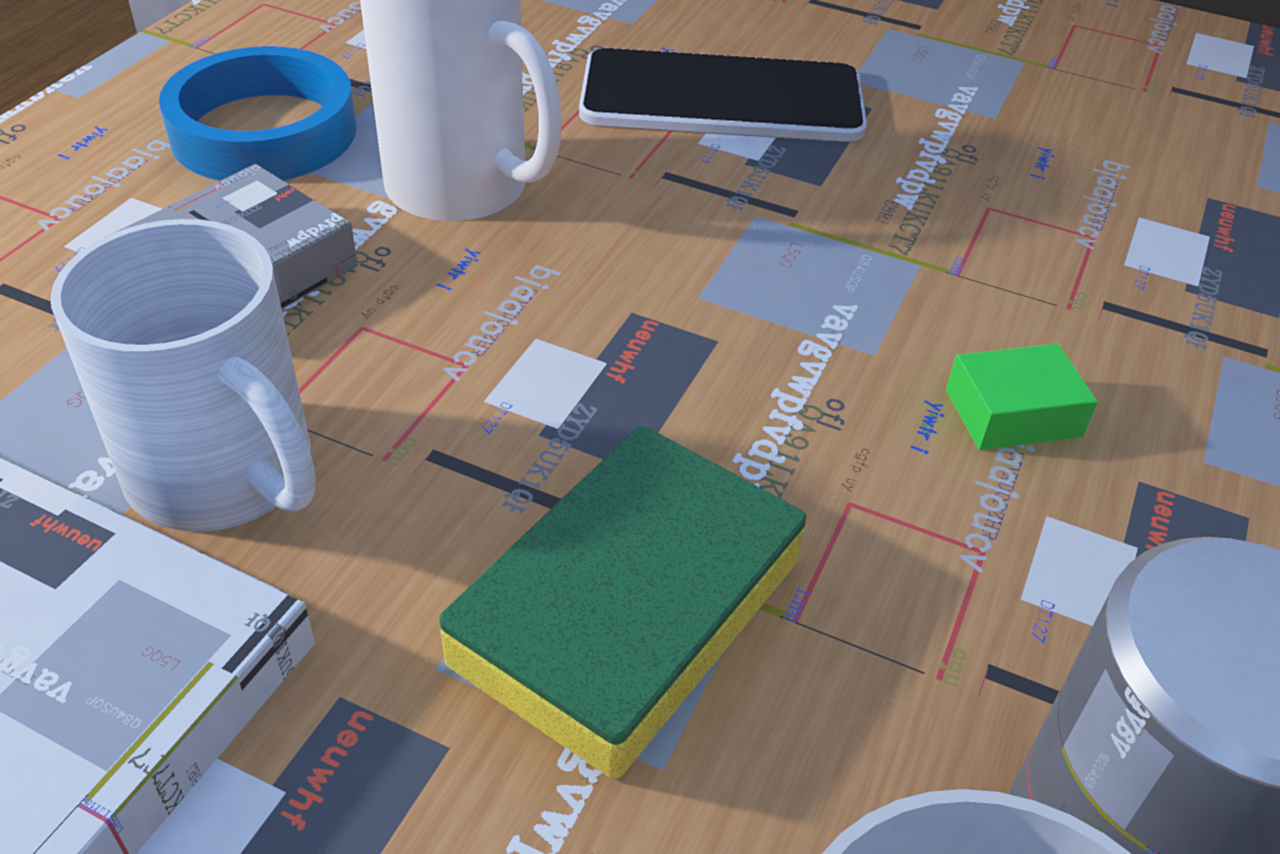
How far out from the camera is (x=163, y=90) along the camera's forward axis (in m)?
0.621

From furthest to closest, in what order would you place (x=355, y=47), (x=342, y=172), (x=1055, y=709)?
1. (x=355, y=47)
2. (x=342, y=172)
3. (x=1055, y=709)

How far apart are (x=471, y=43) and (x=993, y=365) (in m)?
0.261

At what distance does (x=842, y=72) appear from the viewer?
69.3cm

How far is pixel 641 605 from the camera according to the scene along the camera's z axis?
400mm

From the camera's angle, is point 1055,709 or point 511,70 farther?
point 511,70

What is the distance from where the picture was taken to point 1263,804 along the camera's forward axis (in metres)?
0.280

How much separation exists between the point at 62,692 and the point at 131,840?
50 mm

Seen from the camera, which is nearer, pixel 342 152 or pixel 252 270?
pixel 252 270

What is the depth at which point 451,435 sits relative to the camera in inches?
19.27

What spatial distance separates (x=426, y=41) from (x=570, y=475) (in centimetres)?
20.2

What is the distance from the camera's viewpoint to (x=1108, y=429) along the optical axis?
0.507m

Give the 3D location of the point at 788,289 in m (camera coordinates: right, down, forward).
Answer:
(0.069, -0.063, 0.565)

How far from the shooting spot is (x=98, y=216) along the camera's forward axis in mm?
583

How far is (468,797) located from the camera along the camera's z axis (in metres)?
0.379

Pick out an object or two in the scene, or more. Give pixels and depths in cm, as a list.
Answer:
- sponge (622,597): 40.2 cm

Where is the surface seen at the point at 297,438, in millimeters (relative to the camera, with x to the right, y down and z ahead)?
(-111, 4, 398)

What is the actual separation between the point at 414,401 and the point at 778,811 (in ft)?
0.736
